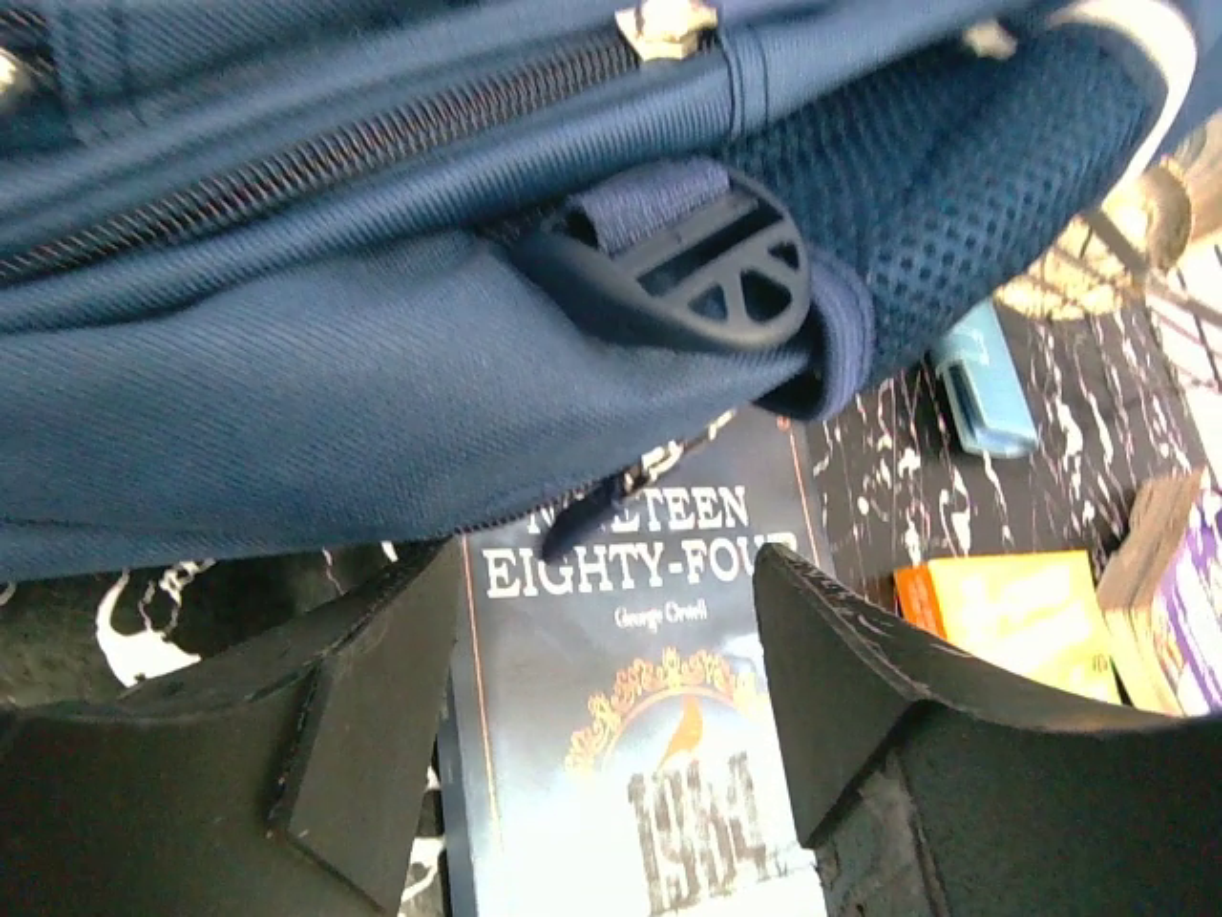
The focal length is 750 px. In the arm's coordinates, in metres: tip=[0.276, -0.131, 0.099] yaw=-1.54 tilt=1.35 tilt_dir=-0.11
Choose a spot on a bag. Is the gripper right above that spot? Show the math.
Bag: at (363, 268)
Going straight down, the gripper lands at: (455, 631)
Error right in the image ≈ -0.064 m
Error up in the image ≈ 0.017 m
Image right, in the arm's axes = (cos(yaw), sin(yaw)) = (cos(-1.54), sin(-1.54)) = (0.031, -1.000)
Image up, in the arm's axes = (-sin(yaw), cos(yaw)) = (1.000, 0.031)
Move = error right × image right + error up × image up = -0.064 × (0.031, -1.000) + 0.017 × (1.000, 0.031) = (0.015, 0.065) m
Target = tip + move = (0.276, -0.131) + (0.015, 0.065) = (0.291, -0.066) m
Length of the move = √(0.015² + 0.065²) = 0.067 m
Lined up (within 0.02 m)? 0.067 ≥ 0.02, so no
